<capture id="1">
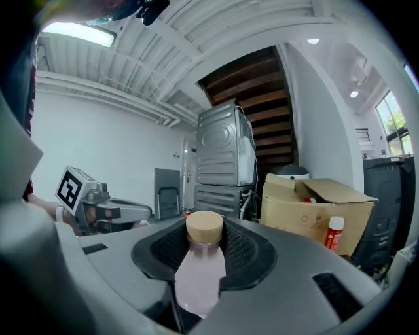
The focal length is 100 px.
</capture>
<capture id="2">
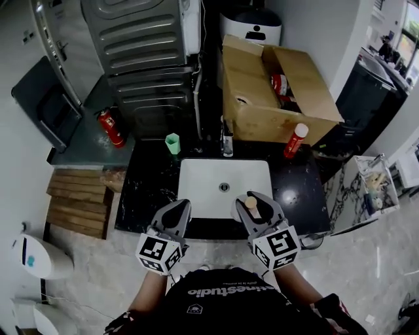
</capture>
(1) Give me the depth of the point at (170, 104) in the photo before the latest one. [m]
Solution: approx. 1.63 m
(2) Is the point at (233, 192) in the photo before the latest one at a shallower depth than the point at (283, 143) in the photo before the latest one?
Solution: yep
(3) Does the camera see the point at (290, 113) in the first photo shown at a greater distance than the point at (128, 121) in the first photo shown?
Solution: nope
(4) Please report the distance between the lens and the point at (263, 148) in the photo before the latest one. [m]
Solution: approx. 2.02 m
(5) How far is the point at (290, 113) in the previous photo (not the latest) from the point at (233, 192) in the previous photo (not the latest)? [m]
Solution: approx. 1.57 m
